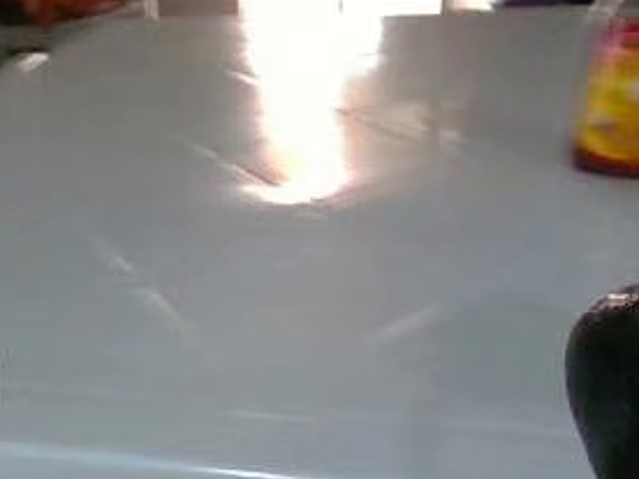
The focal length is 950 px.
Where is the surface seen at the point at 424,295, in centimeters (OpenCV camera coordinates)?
(4.2, 2.3, 38.8)

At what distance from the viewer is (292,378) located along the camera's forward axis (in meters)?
0.334

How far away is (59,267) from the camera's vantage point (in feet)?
1.400

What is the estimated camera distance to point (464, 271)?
16.02 inches

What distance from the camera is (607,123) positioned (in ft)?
1.578

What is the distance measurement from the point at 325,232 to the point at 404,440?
0.542ft

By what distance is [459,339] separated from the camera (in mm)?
357

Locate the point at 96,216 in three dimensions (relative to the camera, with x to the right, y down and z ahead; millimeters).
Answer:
(-116, -12, 481)

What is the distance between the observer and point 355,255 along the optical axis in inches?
16.76

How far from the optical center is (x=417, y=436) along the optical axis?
0.305m

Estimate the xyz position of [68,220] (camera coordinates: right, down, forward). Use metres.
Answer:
(-0.130, -0.009, 0.476)

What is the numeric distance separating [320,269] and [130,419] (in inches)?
5.03

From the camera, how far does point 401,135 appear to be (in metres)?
0.571

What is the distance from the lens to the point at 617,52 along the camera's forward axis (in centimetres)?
46.7
